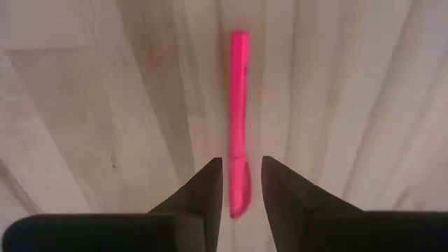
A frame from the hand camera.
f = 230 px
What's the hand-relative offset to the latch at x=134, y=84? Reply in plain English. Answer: I can't answer that: there isn't a latch in the photo.
